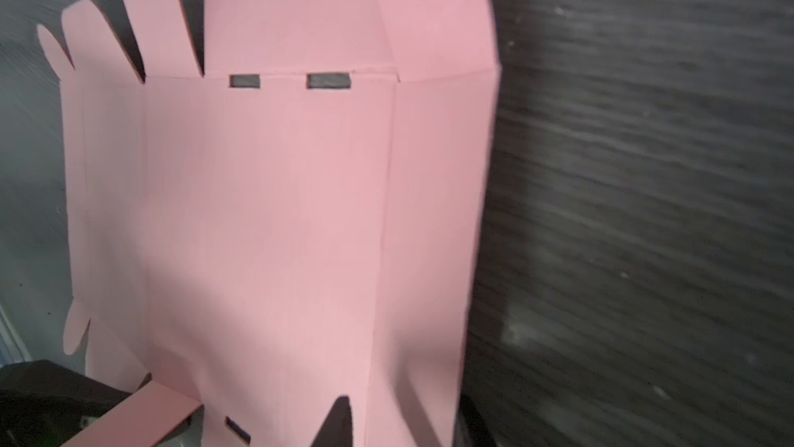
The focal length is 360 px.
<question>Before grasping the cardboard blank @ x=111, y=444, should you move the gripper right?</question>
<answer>No.</answer>
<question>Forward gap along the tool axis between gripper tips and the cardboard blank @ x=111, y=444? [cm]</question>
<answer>3.7</answer>
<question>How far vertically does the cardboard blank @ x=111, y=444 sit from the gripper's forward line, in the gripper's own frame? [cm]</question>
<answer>7.0 down</answer>
